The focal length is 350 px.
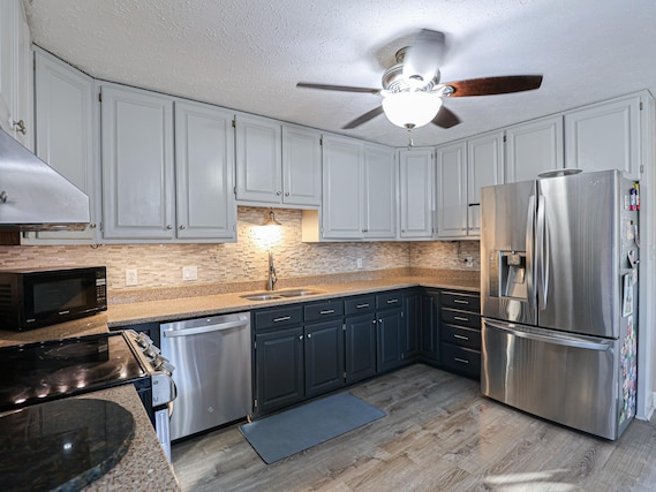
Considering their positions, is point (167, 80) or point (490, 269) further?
point (490, 269)

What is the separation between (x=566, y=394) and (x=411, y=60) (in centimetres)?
241

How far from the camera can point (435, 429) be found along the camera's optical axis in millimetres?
2464

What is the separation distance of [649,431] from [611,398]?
0.48 m

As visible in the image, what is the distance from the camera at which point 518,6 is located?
1.53 m

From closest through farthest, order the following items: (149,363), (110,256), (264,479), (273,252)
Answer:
(149,363) → (264,479) → (110,256) → (273,252)

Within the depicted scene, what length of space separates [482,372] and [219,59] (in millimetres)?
2980

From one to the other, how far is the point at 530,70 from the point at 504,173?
123 cm

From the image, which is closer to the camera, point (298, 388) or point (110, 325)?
point (110, 325)

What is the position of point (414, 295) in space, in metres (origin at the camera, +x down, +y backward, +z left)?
(0.51, -3.63, -0.89)

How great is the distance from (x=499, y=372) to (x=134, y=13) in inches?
129

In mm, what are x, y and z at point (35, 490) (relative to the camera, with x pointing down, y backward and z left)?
(406, -581, 487)

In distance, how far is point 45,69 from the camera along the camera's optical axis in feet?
5.96

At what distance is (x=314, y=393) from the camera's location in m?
2.86

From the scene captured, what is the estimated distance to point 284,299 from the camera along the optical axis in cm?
272

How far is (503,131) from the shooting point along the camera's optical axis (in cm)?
320

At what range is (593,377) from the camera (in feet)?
7.65

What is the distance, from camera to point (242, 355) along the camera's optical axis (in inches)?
97.9

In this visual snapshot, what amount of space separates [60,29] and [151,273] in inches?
61.4

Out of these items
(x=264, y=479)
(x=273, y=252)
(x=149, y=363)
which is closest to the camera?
(x=149, y=363)

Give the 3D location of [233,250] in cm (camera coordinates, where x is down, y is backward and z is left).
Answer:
(4, -303, 82)

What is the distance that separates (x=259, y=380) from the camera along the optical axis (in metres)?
2.57

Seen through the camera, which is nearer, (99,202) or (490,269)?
(99,202)
